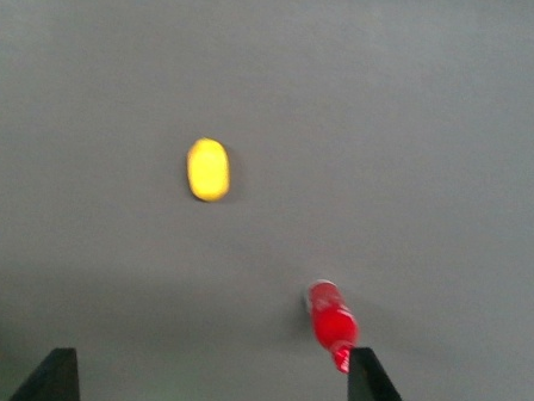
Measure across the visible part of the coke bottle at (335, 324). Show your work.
Physical span ≈ 5.0 cm
Opposite edges: (316, 336), (352, 315)
Span in pixels = sqrt((352 - 316)^2 + (336 - 315)^2) = 42 px
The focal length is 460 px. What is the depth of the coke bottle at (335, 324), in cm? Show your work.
Distance = focal length * physical span / span in pixels = 460 * 5.0 / 42 = 54.8 cm
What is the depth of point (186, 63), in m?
0.612
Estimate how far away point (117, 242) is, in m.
0.651
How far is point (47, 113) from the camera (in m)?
0.626
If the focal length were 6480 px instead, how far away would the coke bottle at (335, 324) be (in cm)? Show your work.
Distance = focal length * physical span / span in pixels = 6480 * 5.0 / 42 = 771.4 cm
